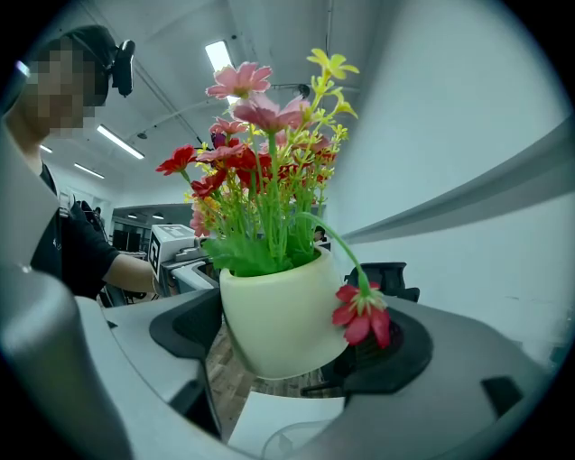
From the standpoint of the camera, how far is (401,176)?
2.566ft

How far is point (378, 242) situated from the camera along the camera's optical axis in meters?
1.369

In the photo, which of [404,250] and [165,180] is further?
[165,180]

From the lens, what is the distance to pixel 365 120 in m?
1.139

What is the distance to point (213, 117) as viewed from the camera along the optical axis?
190.8 cm

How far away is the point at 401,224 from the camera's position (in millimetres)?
998

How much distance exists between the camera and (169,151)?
2548mm

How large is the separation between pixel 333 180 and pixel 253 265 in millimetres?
2958

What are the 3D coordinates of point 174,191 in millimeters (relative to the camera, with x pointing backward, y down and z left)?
(-2957, -1019, 3036)

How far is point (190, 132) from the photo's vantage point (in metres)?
2.089

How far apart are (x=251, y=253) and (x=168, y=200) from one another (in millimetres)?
4324

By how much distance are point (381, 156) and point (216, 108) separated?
2665mm

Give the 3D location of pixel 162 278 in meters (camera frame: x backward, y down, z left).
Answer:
(-0.143, 0.069, 0.174)

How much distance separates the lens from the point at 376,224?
1.224 metres

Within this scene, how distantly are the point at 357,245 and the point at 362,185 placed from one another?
919 millimetres

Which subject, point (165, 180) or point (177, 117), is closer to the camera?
point (177, 117)

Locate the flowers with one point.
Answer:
(264, 169)

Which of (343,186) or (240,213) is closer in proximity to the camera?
(240,213)
